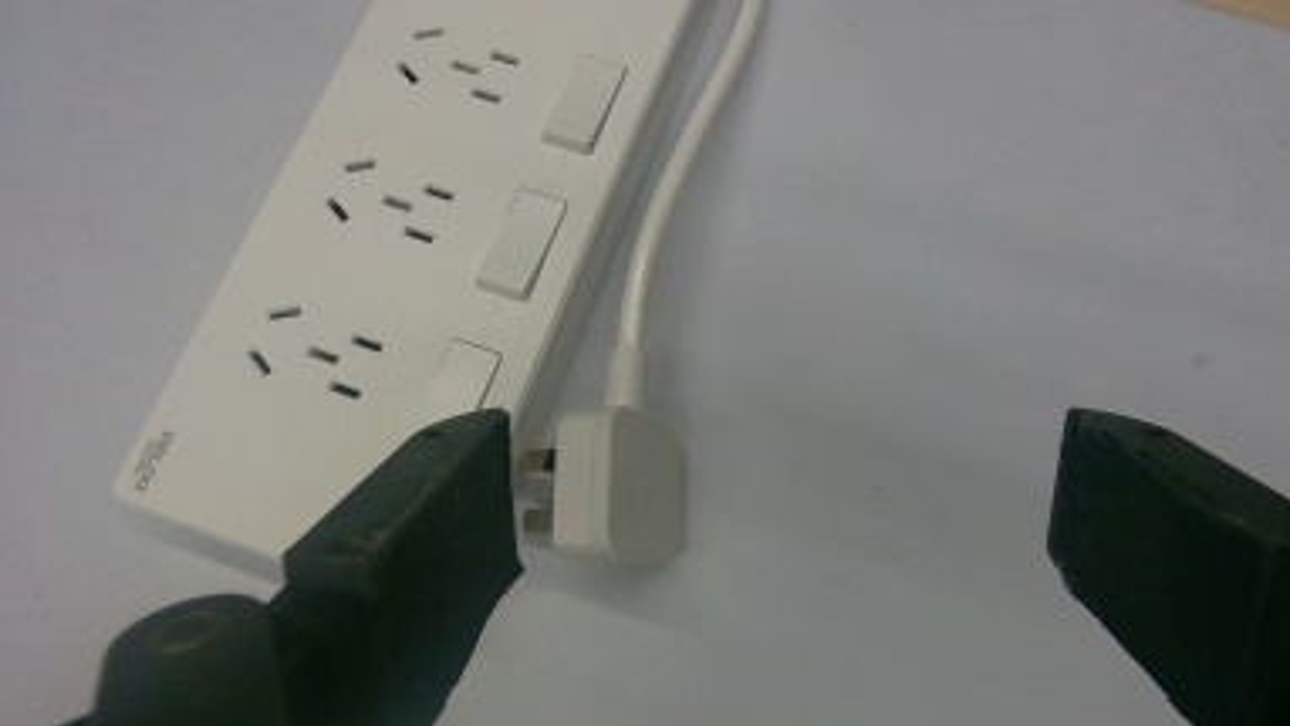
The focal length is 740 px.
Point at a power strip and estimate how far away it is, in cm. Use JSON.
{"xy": [396, 319], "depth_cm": 18.4}
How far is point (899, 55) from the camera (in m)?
0.230
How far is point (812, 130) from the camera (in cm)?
22.4
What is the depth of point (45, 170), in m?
0.221
